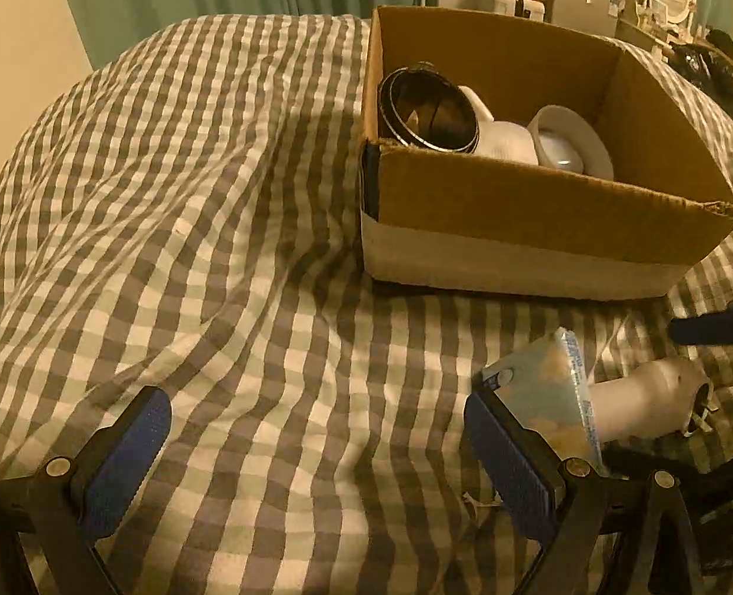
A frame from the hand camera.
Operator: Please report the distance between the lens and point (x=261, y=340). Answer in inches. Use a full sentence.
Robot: Relative to the camera, point (x=261, y=340) sits at a depth of 6.0 in.
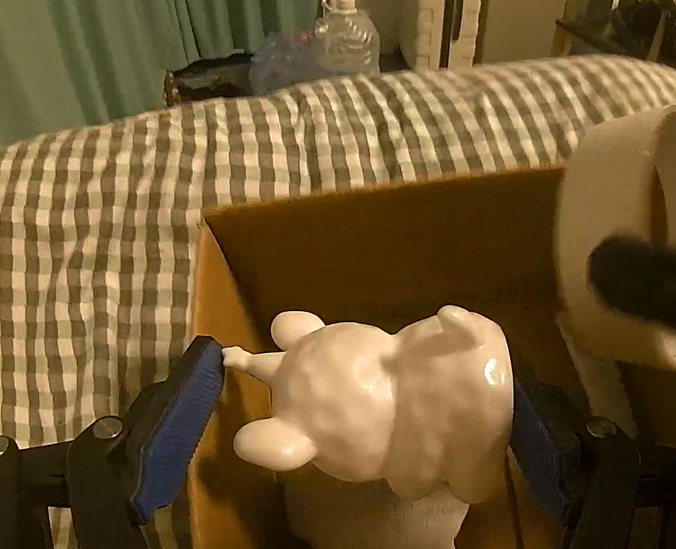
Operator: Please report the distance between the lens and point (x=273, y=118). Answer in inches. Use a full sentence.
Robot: Relative to the camera, point (x=273, y=118) sits at a depth of 11.1 in.
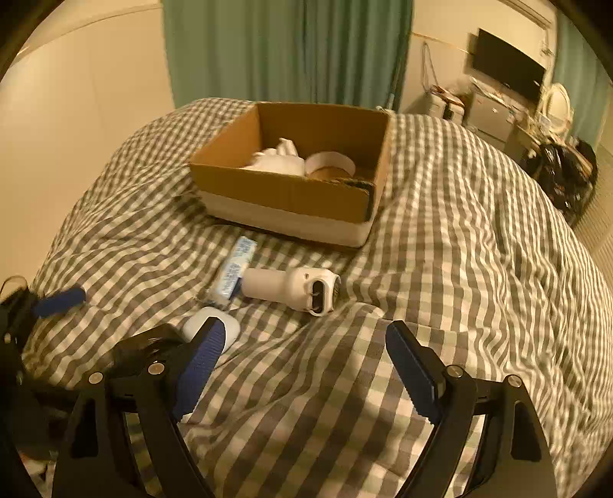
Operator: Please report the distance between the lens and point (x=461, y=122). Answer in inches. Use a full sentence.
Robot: Relative to the camera, point (x=461, y=122) sits at a depth of 50.4 in.
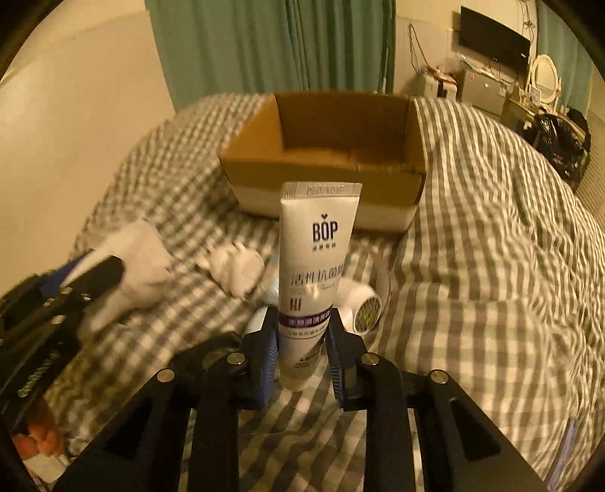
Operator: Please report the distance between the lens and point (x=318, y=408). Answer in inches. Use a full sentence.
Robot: Relative to the camera, point (x=318, y=408) sits at a depth of 5.4 in.
